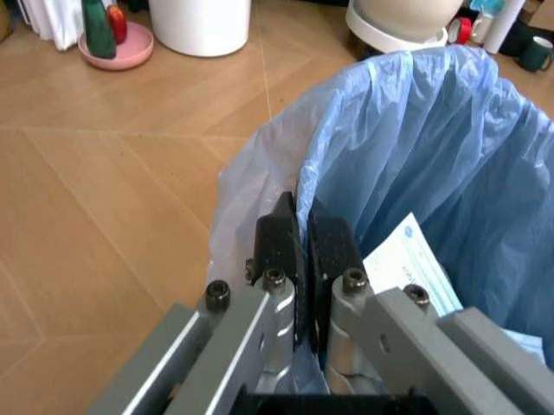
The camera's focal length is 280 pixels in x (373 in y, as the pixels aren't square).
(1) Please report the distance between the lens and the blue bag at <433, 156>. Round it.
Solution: 21 cm.
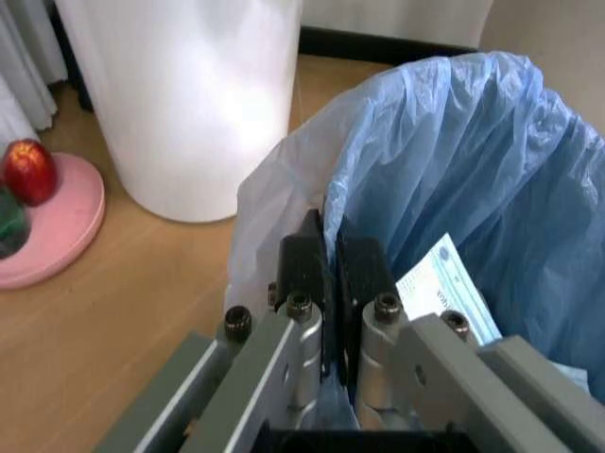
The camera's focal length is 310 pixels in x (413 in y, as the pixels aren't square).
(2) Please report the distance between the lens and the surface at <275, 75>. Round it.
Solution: 46 cm.
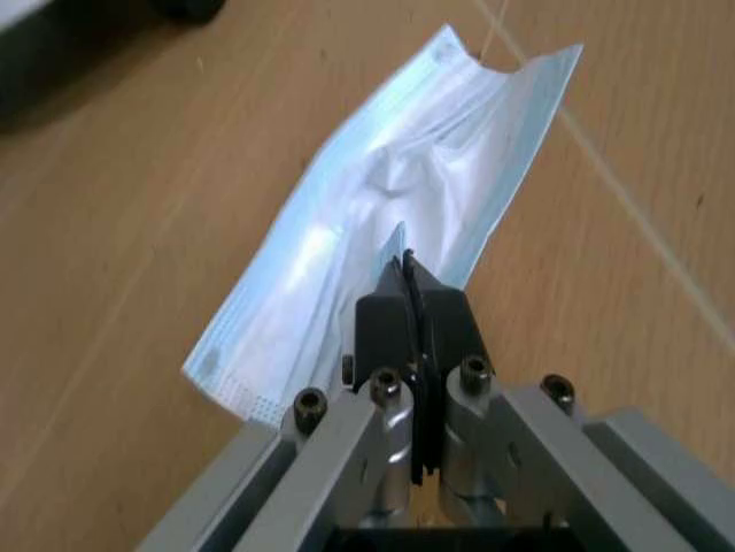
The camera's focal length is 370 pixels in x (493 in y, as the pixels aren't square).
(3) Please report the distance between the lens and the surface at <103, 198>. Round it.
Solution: 25 cm.
